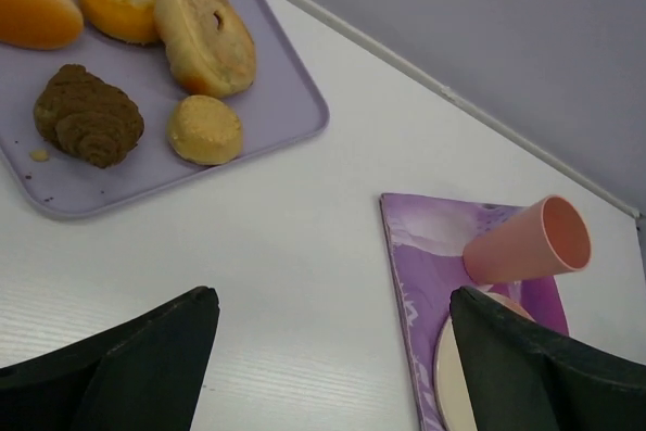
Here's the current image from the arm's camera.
remaining stroke from the gripper tips to the bread @ 39,17: 25.7 centimetres
the purple placemat @ 428,229 horizontal offset from tool tip: Right by 10.0 centimetres
left/right shift for the lavender tray @ 283,110: Left by 6.5 centimetres
camera range to the lavender tray @ 283,110: 46.0 centimetres
